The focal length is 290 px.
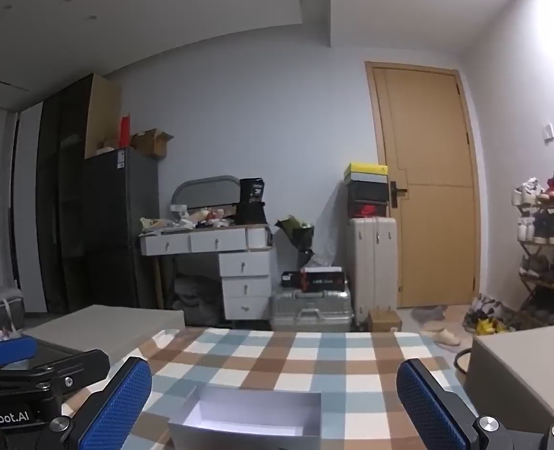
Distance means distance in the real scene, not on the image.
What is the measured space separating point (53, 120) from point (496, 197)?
4084 millimetres

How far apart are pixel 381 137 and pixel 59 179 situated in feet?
9.315

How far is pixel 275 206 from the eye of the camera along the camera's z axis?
234.1cm

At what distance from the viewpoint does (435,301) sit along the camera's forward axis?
7.137 ft

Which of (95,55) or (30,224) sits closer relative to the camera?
(95,55)

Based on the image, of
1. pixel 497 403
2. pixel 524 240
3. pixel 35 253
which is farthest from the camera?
pixel 35 253

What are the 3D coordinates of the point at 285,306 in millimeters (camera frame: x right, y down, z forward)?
(48, 460, 1624)

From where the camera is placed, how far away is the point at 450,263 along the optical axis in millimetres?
2158

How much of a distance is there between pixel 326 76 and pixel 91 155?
2115mm

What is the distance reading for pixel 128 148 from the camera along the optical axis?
2005mm

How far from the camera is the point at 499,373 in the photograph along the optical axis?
13.66 inches

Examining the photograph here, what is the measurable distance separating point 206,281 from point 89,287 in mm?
1050

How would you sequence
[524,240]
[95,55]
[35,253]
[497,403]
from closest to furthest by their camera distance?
1. [497,403]
2. [524,240]
3. [95,55]
4. [35,253]

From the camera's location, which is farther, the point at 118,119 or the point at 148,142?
the point at 118,119

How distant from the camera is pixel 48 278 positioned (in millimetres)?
2203

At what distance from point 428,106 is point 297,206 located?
147.5 centimetres

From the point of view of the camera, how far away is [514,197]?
1331mm

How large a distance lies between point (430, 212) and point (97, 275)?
9.055 feet

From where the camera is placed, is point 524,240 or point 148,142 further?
point 148,142

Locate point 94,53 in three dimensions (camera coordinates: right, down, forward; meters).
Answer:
(-1.655, -1.696, 2.005)

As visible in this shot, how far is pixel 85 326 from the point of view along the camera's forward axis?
26.19 inches

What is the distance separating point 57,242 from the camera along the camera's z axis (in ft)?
7.121

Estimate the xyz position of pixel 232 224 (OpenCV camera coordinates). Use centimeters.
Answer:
(-30.3, -0.8, 201.6)
